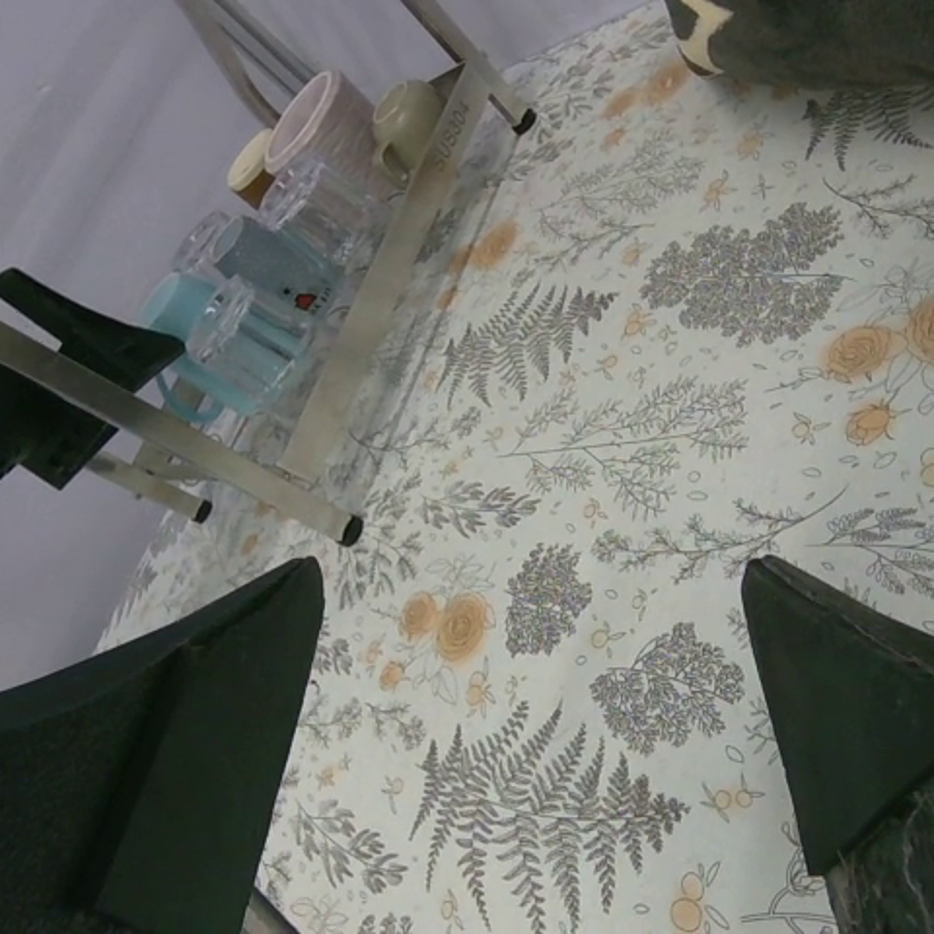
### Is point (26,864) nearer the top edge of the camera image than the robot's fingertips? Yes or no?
no

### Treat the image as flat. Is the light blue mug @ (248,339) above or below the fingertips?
above

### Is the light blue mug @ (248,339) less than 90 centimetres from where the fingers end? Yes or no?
yes

